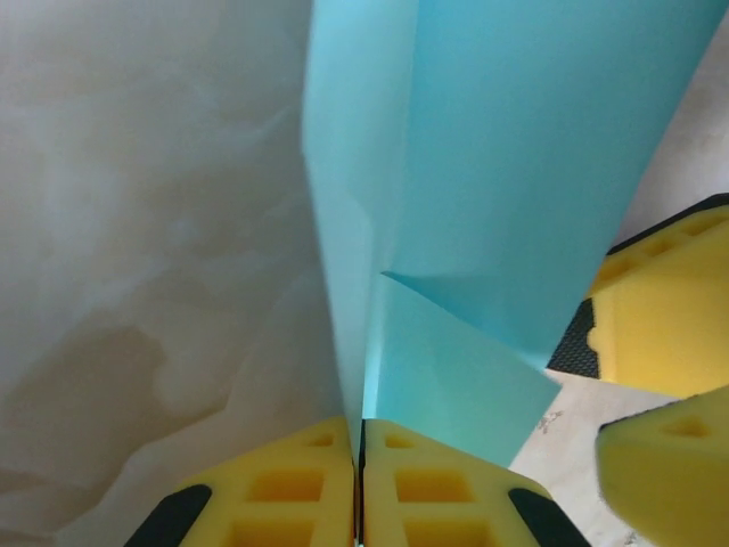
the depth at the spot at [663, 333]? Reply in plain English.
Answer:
The distance between the lens and the spot at [663, 333] is 4.6 in.
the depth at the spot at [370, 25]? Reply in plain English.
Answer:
The distance between the lens and the spot at [370, 25] is 3.7 in.
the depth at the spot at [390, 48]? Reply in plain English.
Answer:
The distance between the lens and the spot at [390, 48] is 3.8 in.
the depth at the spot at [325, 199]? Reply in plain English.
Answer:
The distance between the lens and the spot at [325, 199] is 3.7 in.
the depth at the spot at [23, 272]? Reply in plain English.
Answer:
The distance between the lens and the spot at [23, 272] is 2.7 in.
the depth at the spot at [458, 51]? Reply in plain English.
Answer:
The distance between the lens and the spot at [458, 51] is 4.2 in.
